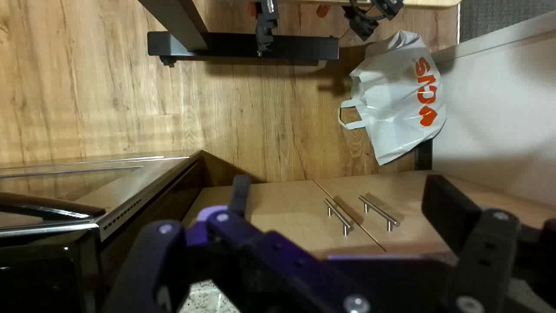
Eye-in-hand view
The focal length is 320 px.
Operator: Is the spot at (303,194) nearer to the camera than the spot at (350,106), or the other way round?
Robot: the spot at (303,194)
Operator: How far do you reckon the spot at (350,106) is from the spot at (303,194)? No need to be exact.
Robot: approx. 0.45 m
Operator: how far apart the spot at (331,170) and the spot at (277,38)
No need to be exact.
Robot: approx. 0.54 m
Operator: How far does the spot at (48,61) lie from the point of view of this shot? No need to be exact.
Robot: approx. 1.14 m
Operator: i need the depth for the spot at (203,96)
No need to be exact.
Robot: approx. 1.20 m
Operator: How far off is the spot at (331,170) from whoever took this picture? No need to be exact.
Robot: approx. 1.29 m
Operator: Estimate the camera's range to the spot at (402,41). No need to be exact.
Robot: approx. 1.02 m
